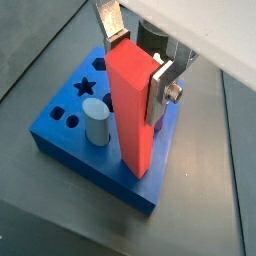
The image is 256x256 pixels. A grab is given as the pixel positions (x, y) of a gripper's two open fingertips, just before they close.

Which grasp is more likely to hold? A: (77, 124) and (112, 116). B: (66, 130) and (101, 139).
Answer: A

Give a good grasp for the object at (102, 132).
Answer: [[75, 113], [118, 140]]

